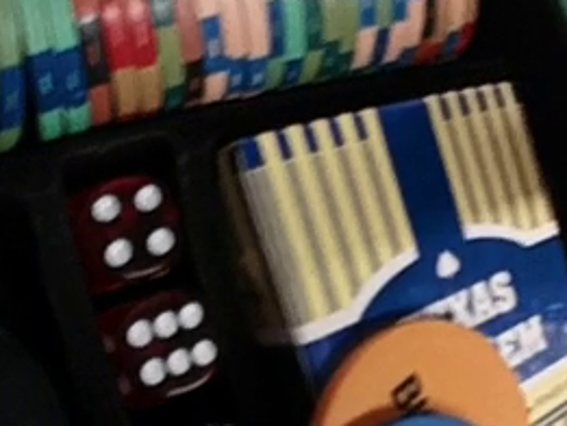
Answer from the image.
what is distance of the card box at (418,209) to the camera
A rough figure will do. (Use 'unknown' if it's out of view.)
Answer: about 13 cm
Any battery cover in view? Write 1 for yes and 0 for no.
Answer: 0
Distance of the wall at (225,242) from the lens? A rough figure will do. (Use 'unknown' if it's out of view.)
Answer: unknown
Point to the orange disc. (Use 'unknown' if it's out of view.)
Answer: (418,383)
